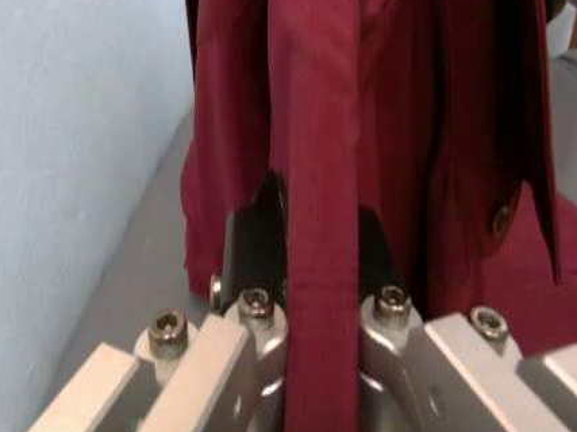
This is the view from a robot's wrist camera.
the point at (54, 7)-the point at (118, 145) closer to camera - the point at (54, 7)
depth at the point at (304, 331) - 9.6 centimeters
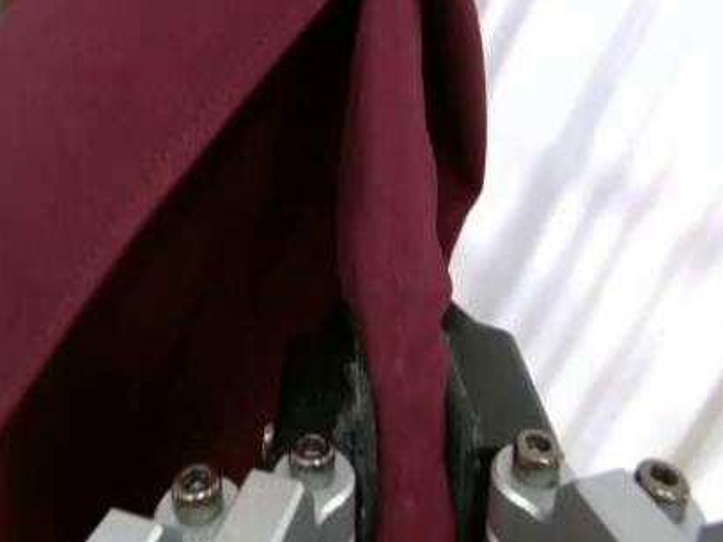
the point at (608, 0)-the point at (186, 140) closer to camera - the point at (186, 140)
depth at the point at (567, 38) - 50.4 centimeters
